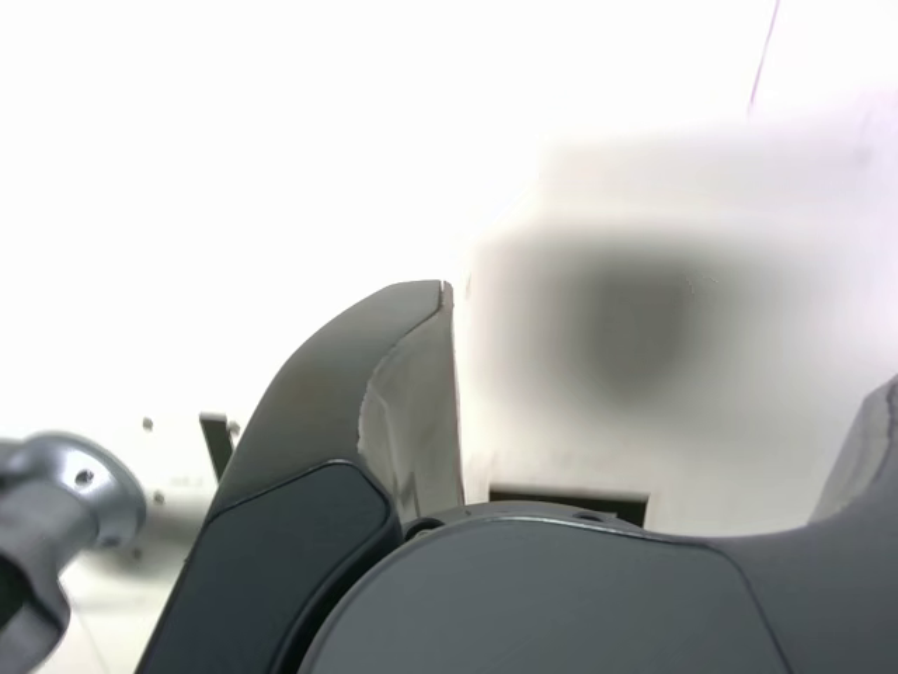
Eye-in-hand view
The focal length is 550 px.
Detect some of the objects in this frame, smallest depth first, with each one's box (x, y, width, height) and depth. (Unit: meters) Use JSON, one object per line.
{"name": "black plastic part", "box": [138, 463, 263, 211], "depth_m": 0.062}
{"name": "black plastic part", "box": [490, 490, 157, 37], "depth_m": 0.338}
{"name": "black plastic part", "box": [199, 414, 34, 66], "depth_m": 0.365}

